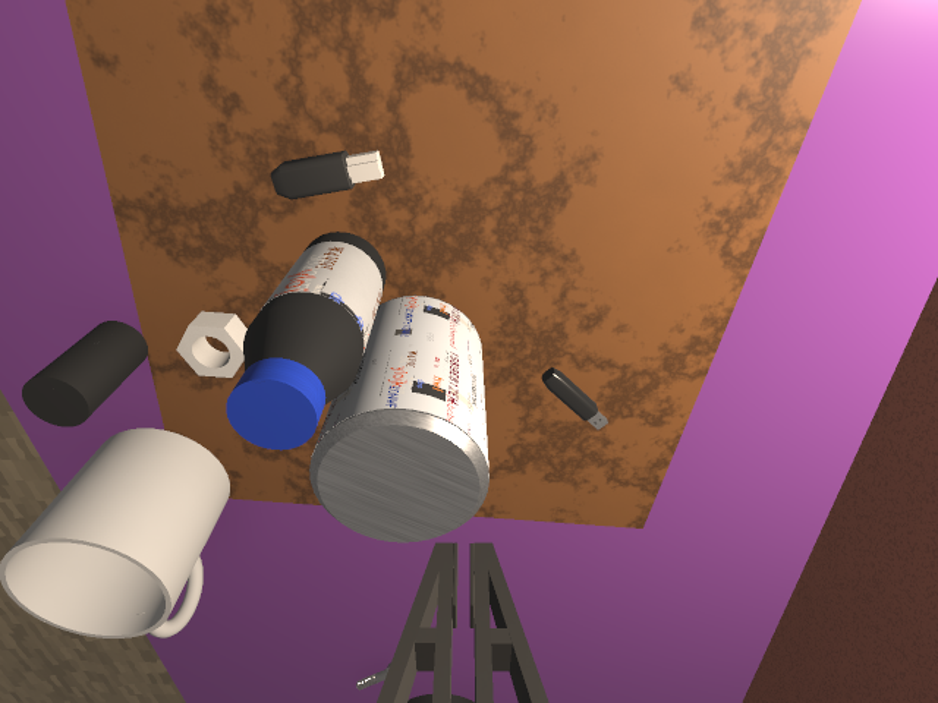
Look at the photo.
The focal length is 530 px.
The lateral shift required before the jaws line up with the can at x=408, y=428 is 2.2 cm to the left.
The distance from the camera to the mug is 28.6 cm.
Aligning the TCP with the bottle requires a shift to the left.
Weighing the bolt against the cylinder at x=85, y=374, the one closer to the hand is the cylinder.
